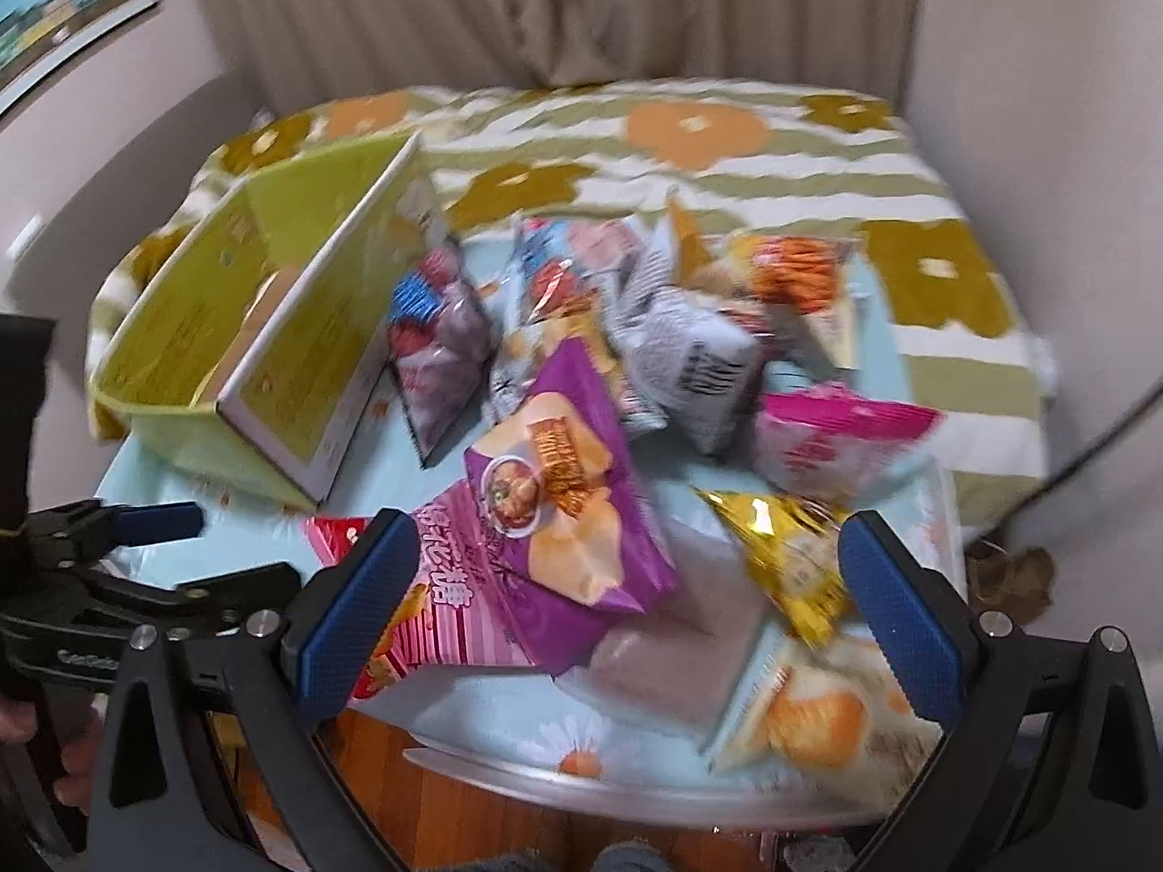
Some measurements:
Input: If the pink packet at 824,441 gets towed away from the middle of the image, which side goes last, right or left?
[1] right
[2] left
Output: 2
Input: In the camera image, which way does the gripper travel when it goes straight from the purple chip packet at 562,510 over to the pink packet at 824,441: left or right?
[1] left
[2] right
Output: 2
